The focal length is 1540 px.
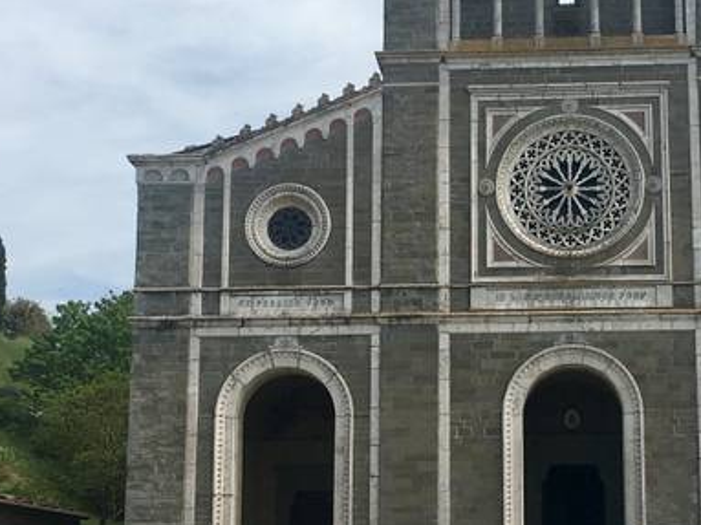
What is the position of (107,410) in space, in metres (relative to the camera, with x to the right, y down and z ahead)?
(-9.54, 5.85, 62.06)

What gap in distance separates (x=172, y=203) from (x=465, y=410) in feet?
30.5

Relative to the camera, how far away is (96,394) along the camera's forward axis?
63.0 metres

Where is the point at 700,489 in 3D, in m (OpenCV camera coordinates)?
(8.45, 5.50, 36.76)

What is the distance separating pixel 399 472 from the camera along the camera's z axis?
37.9 meters

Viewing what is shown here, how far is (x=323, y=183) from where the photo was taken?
3999cm

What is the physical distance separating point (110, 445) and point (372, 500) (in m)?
25.2

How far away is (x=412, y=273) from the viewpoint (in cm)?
3894

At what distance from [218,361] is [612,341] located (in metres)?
9.88

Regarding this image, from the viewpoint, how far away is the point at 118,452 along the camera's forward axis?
61.1 meters

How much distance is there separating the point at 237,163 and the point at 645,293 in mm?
11030

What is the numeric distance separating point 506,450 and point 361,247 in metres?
6.36

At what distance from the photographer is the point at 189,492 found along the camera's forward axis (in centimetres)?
3848

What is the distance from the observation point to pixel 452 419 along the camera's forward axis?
125 feet

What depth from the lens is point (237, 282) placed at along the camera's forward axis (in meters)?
39.7

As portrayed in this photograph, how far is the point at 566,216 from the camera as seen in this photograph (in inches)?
1539

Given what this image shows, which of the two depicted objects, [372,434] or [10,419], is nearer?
[372,434]

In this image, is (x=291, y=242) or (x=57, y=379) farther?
(x=57, y=379)

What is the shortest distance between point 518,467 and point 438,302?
15.0ft

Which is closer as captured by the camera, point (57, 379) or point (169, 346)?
point (169, 346)

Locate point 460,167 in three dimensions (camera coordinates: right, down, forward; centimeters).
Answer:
(283, -245, 3956)
